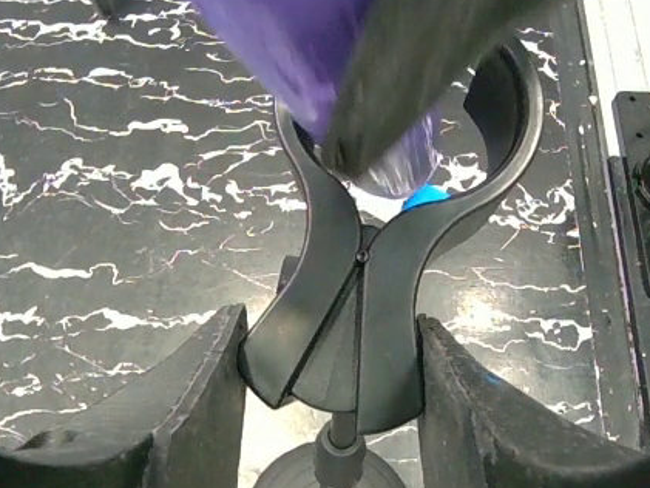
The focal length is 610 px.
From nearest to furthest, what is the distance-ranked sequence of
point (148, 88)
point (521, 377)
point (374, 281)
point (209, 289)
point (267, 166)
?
point (374, 281)
point (521, 377)
point (209, 289)
point (267, 166)
point (148, 88)

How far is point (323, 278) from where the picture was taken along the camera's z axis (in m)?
0.135

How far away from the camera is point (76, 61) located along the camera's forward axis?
0.570m

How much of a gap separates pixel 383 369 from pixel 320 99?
6.8cm

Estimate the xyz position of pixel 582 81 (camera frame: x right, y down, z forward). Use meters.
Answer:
(0.243, -0.153, 0.562)

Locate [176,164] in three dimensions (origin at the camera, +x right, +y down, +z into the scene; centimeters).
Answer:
(-12.6, -6.8, 51.9)

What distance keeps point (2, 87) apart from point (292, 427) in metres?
0.406

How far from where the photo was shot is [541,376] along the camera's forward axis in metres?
0.440

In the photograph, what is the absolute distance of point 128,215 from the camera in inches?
19.61

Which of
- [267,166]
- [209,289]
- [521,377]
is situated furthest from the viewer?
[267,166]

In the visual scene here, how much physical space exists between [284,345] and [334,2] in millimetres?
83

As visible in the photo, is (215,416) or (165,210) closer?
(215,416)

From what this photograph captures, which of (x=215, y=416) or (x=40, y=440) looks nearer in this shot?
(x=40, y=440)

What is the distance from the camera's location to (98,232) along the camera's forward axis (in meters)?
0.492

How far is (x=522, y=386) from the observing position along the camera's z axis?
1.433 ft

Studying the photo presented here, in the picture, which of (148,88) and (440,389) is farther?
(148,88)

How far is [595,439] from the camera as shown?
0.075m

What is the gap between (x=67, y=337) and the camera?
1.489ft

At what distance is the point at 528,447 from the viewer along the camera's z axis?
6.9 centimetres

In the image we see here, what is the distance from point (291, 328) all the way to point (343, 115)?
0.072 metres

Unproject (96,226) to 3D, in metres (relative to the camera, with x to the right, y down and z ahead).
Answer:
(-0.185, -0.014, 0.494)

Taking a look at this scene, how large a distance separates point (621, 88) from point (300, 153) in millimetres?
515

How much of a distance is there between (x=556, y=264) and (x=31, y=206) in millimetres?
431
